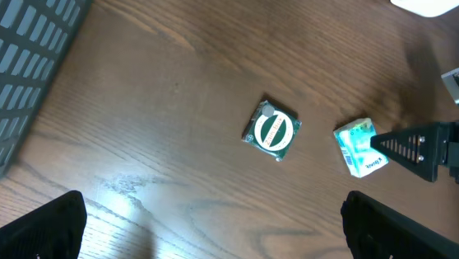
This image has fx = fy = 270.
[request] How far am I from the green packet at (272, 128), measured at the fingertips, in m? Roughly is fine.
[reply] Estimated at 0.30 meters.
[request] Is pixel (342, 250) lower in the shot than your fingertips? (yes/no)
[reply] Yes.
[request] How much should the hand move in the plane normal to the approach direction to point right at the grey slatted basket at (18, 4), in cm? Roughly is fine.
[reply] You'd move 15 centimeters to the left and 6 centimeters up.
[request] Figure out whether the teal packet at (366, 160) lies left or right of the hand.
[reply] Right, judging by the image.
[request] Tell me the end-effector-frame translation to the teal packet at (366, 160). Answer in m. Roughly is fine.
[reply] The TCP reaches the teal packet at (366, 160) after a tool-frame translation of 0.23 meters to the right, 0.16 meters down and 0.25 meters forward.
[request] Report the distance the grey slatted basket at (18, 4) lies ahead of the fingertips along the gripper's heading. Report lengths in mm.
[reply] Approx. 156 millimeters.
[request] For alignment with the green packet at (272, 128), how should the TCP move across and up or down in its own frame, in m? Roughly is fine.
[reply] To line the gripper up with the green packet at (272, 128) in its own frame, it should move 0.09 meters to the right and 0.11 meters down.
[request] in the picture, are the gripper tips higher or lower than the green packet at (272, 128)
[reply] The gripper tips are lower in the picture.
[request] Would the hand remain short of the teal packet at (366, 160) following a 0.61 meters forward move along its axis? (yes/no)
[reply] no
